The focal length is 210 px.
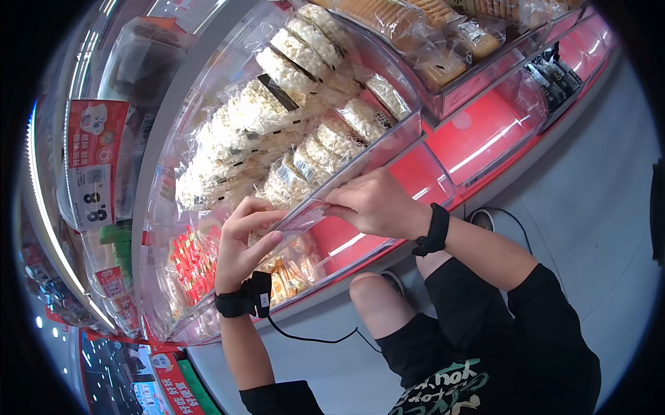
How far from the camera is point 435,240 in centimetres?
22.9

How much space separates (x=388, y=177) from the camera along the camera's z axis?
0.793ft

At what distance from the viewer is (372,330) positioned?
1.369 feet

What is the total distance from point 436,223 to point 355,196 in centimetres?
10.2

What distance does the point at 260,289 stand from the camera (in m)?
0.273

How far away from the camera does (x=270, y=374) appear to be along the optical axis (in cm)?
25.6

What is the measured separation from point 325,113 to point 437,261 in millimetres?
306

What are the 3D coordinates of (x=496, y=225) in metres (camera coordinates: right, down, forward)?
(0.525, 0.046, 0.589)

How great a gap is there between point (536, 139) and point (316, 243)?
592 mm

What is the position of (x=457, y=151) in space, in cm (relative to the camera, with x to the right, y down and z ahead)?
(29.9, -15.8, 48.2)

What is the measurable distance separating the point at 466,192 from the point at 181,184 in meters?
0.511

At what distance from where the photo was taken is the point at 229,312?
0.230 metres

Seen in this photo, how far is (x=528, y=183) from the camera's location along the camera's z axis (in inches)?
20.75

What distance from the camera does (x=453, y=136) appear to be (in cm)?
42.3

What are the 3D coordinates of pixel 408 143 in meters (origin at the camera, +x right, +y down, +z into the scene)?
(0.086, -0.089, 0.260)

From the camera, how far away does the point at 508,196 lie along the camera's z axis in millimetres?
569
